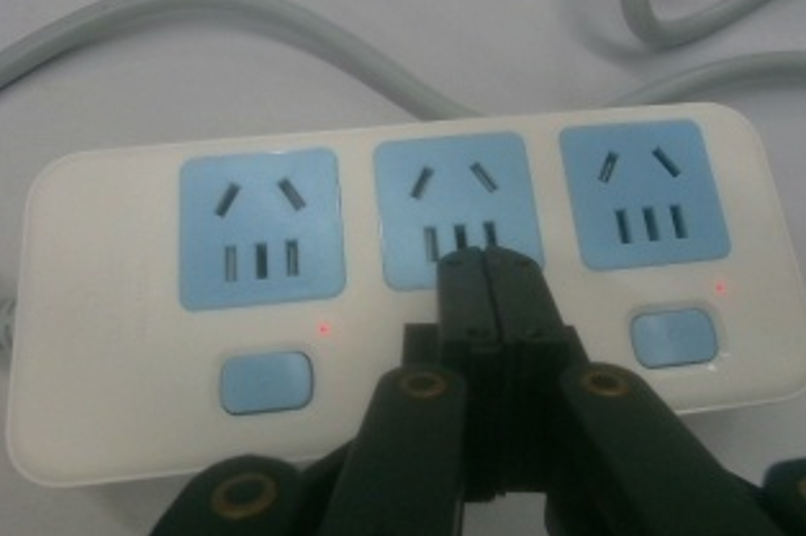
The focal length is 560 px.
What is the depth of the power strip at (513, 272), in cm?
11.8
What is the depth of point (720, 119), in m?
0.131
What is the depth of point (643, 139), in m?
0.128
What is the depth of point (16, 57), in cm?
15.6
